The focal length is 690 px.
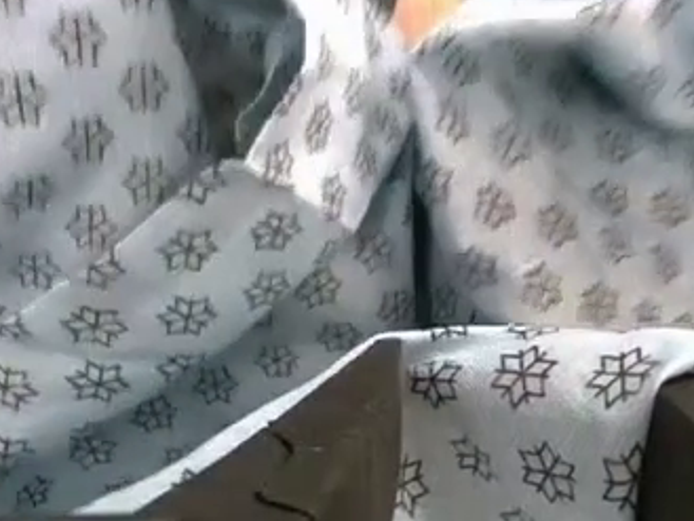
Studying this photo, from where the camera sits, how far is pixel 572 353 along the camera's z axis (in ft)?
0.289

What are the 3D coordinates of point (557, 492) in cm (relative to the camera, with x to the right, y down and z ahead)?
(2.9, 3.2, 9.3)

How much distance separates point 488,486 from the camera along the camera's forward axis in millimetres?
99

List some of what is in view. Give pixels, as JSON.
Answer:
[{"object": "grey cloth", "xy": [207, 138]}]

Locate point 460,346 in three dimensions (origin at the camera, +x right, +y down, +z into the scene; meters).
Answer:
(0.016, 0.012, 0.097)

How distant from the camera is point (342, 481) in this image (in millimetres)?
72

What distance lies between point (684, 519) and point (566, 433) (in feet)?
0.067

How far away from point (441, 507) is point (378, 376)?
0.092 feet

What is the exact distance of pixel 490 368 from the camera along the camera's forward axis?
0.093 meters

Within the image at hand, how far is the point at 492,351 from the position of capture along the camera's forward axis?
0.308 feet

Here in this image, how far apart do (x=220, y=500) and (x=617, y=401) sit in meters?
0.050

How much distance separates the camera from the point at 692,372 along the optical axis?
0.081 metres

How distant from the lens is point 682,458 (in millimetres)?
71

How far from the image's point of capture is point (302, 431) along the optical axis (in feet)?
0.251
